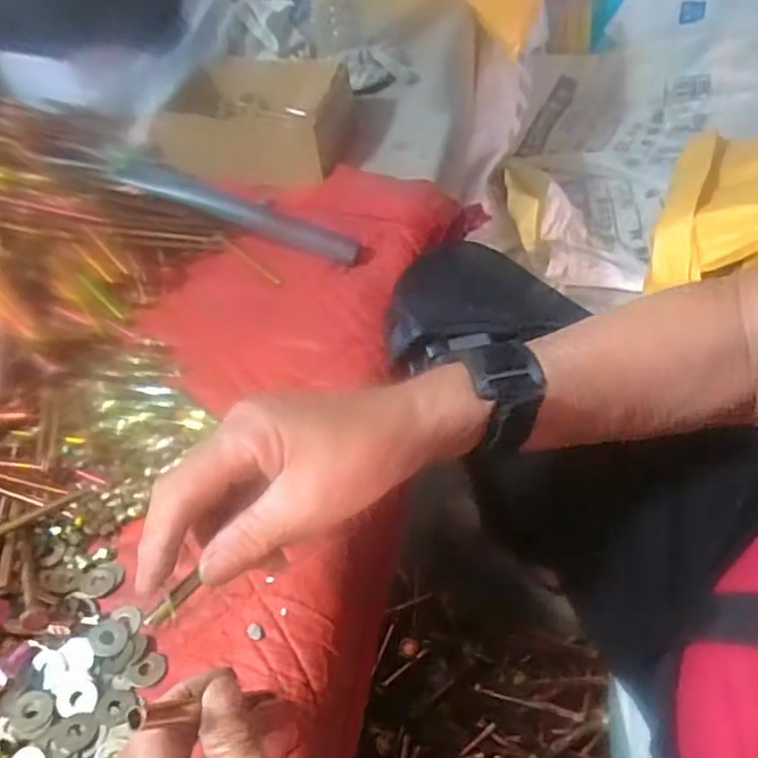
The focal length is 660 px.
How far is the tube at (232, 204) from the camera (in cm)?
59.4
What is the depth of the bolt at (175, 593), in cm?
27.1
